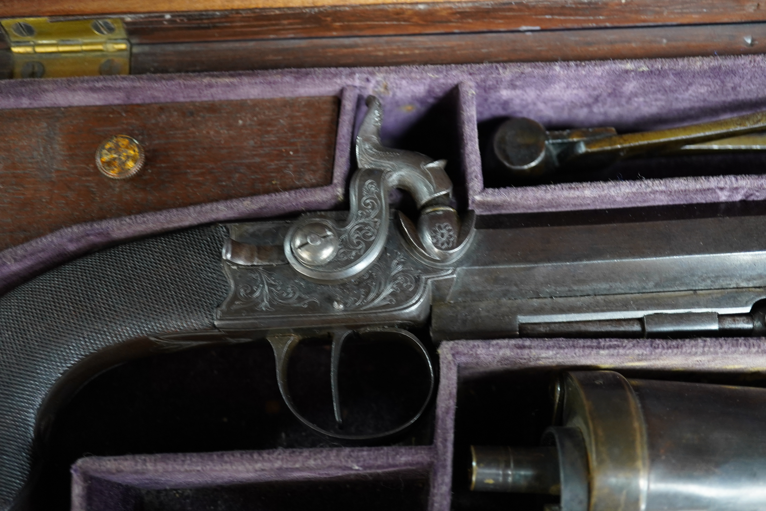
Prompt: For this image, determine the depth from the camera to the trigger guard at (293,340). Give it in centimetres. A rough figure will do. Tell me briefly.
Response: Approximately 27cm.

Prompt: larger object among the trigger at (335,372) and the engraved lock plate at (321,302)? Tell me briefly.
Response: The engraved lock plate, in real size.

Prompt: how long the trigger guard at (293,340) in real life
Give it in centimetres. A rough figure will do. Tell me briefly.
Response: Best guess, 5cm.

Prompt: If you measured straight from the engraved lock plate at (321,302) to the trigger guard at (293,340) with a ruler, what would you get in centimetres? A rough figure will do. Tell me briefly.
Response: About 2cm apart.

